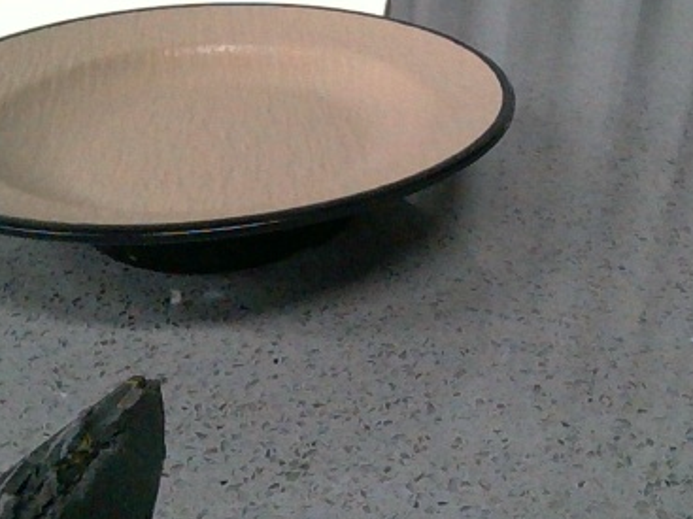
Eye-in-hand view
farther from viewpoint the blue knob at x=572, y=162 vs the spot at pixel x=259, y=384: not in frame
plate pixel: x=185, y=110
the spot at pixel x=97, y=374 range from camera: 21.7 centimeters
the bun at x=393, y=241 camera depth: not in frame
